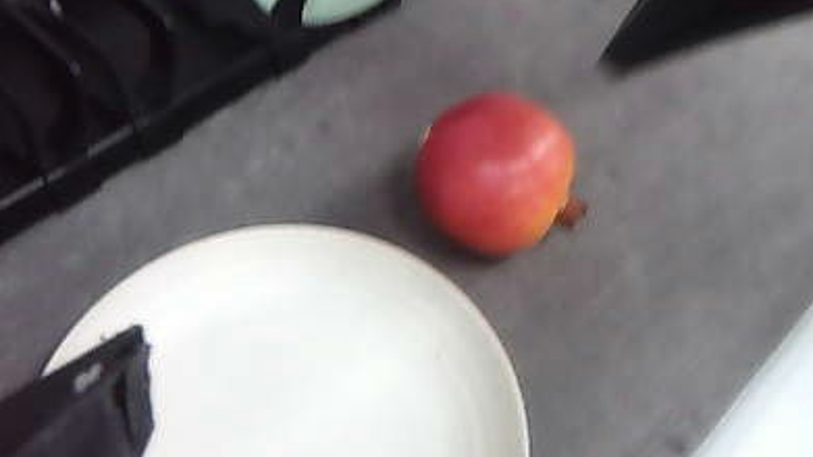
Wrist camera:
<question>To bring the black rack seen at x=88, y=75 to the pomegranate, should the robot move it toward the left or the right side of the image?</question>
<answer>right</answer>
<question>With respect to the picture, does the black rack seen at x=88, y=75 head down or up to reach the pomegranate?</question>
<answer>down</answer>
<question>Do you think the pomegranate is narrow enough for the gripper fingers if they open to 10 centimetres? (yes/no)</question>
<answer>yes</answer>
